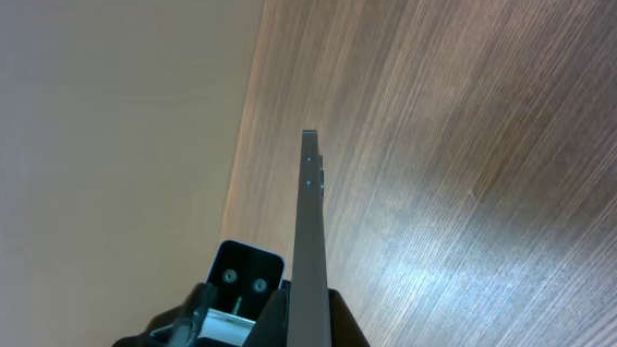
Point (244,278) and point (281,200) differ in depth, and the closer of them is point (244,278).
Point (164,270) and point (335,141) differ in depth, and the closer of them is point (335,141).
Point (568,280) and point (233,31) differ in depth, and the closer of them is point (568,280).
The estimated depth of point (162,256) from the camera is 0.64 m.
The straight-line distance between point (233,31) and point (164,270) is 0.45 m.
